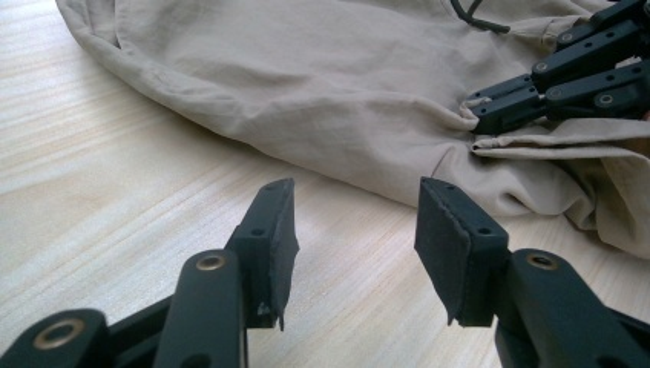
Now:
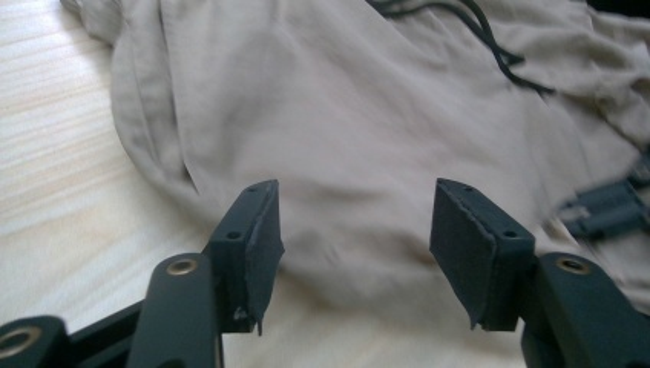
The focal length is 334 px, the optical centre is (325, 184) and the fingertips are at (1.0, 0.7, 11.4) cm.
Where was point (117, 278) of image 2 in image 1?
[106, 241]
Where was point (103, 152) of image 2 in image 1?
[88, 119]
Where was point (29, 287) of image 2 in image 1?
[15, 249]
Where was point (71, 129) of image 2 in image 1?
[53, 97]
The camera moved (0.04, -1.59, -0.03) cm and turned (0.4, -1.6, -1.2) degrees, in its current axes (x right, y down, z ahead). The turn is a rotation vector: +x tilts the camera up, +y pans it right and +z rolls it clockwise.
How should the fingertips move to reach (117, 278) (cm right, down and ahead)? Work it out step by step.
Same point in image 1: (106, 241)
Lens distortion: small
Without the rotation = (106, 241) rotated by (-0.4, 1.6, 1.2) degrees = (118, 238)
Disparity in y = 238 − 278 = -40 px
Pixels from centre = 238 − 184 = 54 px
Depth = (focal length × move down − pixels from centre × move ahead) / disparity = (334 × (-1.59) − 54 × (-0.03)) / (-40) = (-531.06 − (-1.62)) / (-40) = -529.44 / (-40) = 13.2 cm
Right of the camera = (x − centre x) × depth / focal length = (117 − 325) × 13.2 / 334 = -8.2 cm
Down from the camera = (y − centre y) × depth / focal length = (278 − 184) × 13.2 / 334 = 3.7 cm
From the fingertips = (right, down, depth) − fingertips = (-8.2, 3.7, 13.2) − (1.0, 0.7, 11.4) = (-9.2, 3.0, 1.8) cm
Would the fingertips close on that exact spot? no
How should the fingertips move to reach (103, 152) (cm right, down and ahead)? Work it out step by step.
Same point in image 1: (88, 119)
Lens distortion: small
Without the rotation = (88, 119) rotated by (-0.4, 1.6, 1.2) degrees = (103, 118)
Disparity in y = 118 − 152 = -34 px
Pixels from centre = 118 − 184 = -66 px
Depth = (focal length × move down − pixels from centre × move ahead) / disparity = (334 × (-1.59) − (-66) × (-0.03)) / (-34) = (-531.06 − 1.98) / (-34) = -533.04 / (-34) = 15.7 cm
Right of the camera = (x − centre x) × depth / focal length = (103 − 325) × 15.7 / 334 = -10.4 cm
Down from the camera = (y − centre y) × depth / focal length = (152 − 184) × 15.7 / 334 = -1.5 cm
From the fingertips = (right, down, depth) − fingertips = (-10.4, -1.5, 15.7) − (1.0, 0.7, 11.4) = (-11.4, -2.2, 4.3) cm
Would the fingertips close on that exact spot? no
